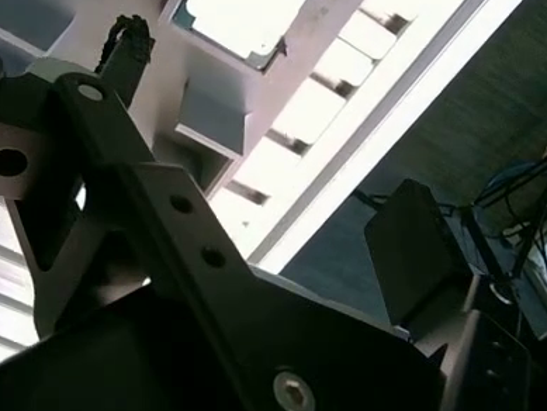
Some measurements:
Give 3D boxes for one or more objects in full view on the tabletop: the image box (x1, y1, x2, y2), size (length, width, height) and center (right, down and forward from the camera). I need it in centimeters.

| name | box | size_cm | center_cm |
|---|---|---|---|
| grey plastic block | [176, 83, 247, 159] | [3.3, 0.6, 4.5] | [-2.8, -4.1, 25.8] |

